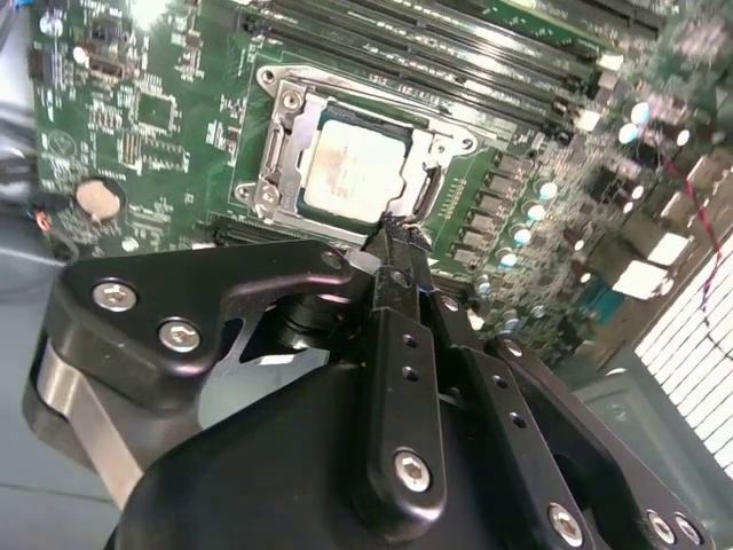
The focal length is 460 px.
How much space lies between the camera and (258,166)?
0.707 feet

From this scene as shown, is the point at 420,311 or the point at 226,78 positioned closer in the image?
the point at 420,311

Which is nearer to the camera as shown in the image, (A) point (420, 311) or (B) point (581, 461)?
(B) point (581, 461)

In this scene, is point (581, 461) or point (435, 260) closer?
point (581, 461)

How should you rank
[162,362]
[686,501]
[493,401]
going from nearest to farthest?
[162,362] → [493,401] → [686,501]

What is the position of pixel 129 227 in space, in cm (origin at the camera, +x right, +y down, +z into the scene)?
(-12.0, -2.3, 23.1)

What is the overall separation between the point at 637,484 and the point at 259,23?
193 mm

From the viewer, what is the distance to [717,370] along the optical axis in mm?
189

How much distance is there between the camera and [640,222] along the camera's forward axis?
224 mm

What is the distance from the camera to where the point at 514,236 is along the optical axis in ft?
0.750

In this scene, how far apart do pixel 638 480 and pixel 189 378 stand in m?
0.083

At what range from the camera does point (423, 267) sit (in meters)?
0.142

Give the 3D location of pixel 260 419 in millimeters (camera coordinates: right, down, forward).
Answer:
(-15, 22, 67)

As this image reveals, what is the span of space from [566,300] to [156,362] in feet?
0.803

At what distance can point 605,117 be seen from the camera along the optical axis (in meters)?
0.205

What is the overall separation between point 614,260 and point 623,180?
40 millimetres

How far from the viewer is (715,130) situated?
201 millimetres

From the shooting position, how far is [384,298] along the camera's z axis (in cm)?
11.2

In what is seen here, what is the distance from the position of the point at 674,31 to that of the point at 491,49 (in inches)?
3.00

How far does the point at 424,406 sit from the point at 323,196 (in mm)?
155

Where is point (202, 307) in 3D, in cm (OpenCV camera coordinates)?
(-2.7, 0.6, 7.7)

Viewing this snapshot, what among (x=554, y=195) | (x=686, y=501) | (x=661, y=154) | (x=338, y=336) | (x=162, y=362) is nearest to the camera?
(x=162, y=362)

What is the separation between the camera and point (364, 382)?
8.1 cm
